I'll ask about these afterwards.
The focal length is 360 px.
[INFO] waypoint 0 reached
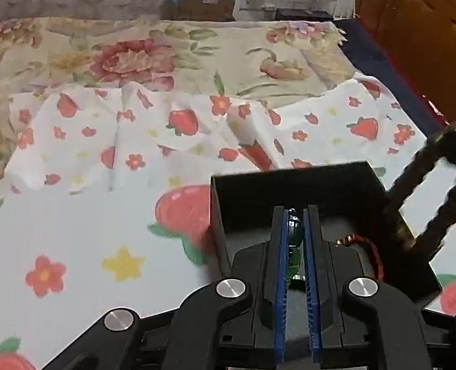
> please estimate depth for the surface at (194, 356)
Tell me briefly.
Approximately 66 millimeters.
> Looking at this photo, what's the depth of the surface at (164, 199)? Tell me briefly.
Estimated at 318 millimeters.
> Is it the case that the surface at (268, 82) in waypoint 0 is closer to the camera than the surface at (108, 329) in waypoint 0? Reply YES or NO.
NO.
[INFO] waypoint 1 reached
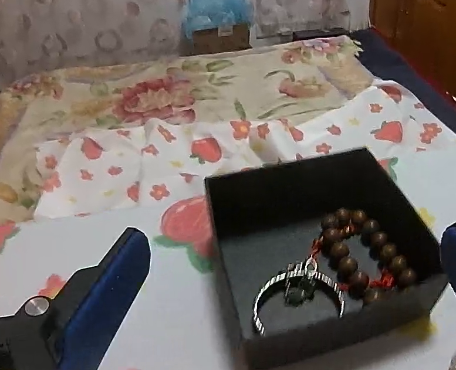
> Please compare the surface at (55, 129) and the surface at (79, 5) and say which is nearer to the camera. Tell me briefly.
The surface at (55, 129).
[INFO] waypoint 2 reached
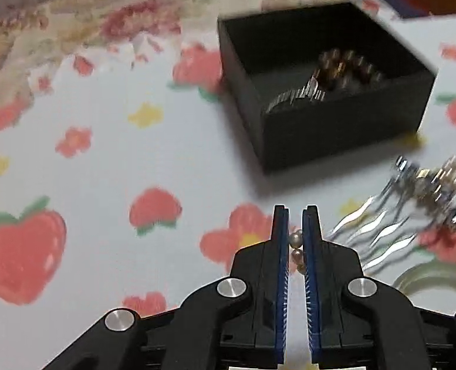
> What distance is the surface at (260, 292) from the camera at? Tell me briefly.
Roughly 87 millimeters.
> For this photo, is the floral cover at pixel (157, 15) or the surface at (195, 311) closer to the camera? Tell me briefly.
The surface at (195, 311) is nearer.
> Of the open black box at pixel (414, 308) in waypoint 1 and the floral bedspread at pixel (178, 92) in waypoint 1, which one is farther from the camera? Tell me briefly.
That's the floral bedspread.
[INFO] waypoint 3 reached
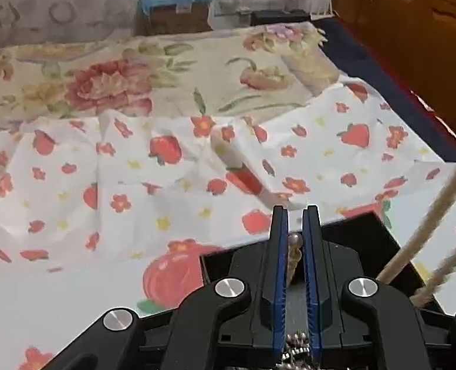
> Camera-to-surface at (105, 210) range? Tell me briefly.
Roughly 579 millimeters.
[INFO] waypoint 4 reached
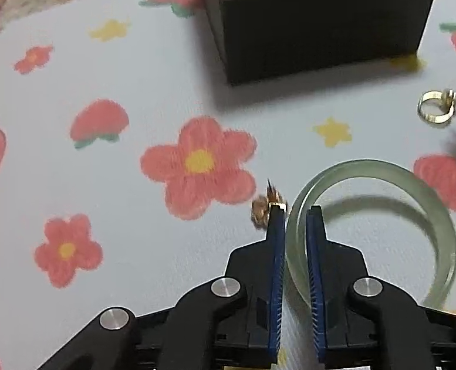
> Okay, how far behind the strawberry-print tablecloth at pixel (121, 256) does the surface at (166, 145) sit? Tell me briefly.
Just about 30 millimeters.
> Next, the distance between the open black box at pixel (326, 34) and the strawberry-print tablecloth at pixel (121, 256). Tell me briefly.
Roughly 152 millimeters in a straight line.
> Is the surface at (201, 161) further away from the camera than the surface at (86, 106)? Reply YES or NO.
NO.
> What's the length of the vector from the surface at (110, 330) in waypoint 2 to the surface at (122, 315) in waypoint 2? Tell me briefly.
roughly 5 millimeters
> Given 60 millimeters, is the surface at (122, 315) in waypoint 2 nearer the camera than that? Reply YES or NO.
NO.
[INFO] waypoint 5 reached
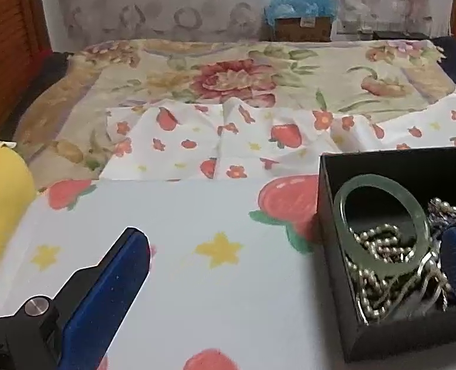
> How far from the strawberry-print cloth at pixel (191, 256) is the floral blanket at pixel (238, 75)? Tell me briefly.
The distance is about 929 millimeters.
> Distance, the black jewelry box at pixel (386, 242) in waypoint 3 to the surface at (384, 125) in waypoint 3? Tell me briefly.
Around 682 millimeters, point to point.
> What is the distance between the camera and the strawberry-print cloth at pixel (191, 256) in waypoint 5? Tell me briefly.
Depth: 261 millimeters.
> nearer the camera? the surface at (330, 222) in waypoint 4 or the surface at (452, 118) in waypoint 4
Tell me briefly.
The surface at (330, 222) in waypoint 4 is nearer the lens.
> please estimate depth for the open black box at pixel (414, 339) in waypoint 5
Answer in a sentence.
The camera is 165 millimeters from the open black box at pixel (414, 339) in waypoint 5.
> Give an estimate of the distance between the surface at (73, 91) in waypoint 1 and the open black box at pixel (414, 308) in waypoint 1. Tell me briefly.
Best guess: 1216 millimeters.
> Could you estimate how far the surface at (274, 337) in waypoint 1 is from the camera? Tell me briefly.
It's roughly 170 millimeters from the lens.
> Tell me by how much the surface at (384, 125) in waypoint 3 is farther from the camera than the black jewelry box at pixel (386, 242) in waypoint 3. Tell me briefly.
595 millimeters.
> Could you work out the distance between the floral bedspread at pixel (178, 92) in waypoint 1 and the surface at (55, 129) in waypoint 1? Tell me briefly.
My estimate is 406 millimeters.
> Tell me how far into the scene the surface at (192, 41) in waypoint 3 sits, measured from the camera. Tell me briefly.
Maybe 1166 millimeters.
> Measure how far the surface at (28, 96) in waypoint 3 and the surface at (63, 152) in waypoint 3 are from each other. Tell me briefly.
~329 millimeters
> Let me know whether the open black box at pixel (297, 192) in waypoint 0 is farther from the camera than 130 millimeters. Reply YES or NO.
YES.
